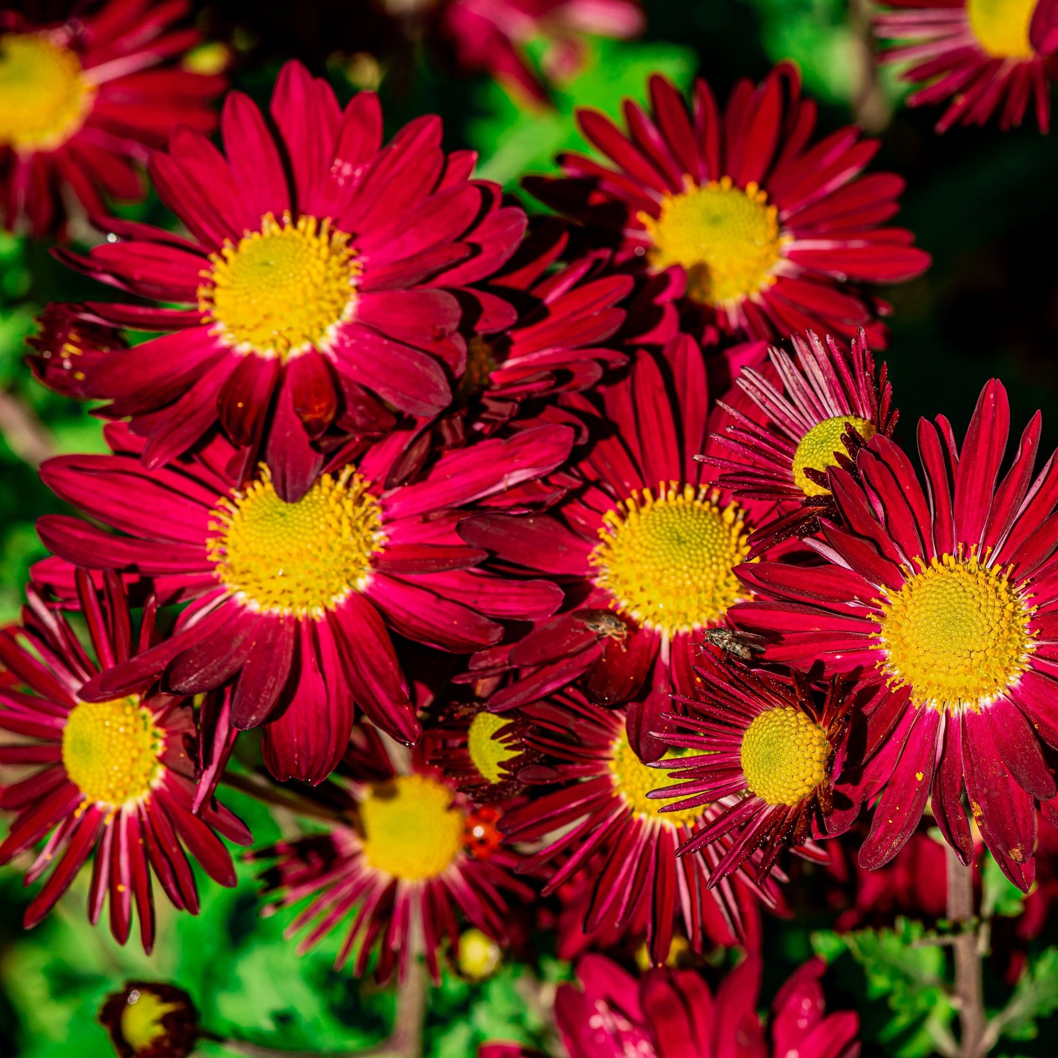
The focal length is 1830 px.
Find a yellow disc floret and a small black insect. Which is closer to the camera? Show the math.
Yellow disc floret: at (297, 545), depth ≈ 21.6 cm
Small black insect: at (735, 641), depth ≈ 19.5 cm
Depths: 19.5 < 21.6
Closer: small black insect
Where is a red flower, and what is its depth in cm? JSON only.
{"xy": [298, 576], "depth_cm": 21.7}
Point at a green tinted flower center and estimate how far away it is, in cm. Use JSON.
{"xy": [955, 634], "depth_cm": 19.9}
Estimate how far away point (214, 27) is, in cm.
30.3
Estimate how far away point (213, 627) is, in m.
0.215
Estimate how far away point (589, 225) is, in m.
0.241
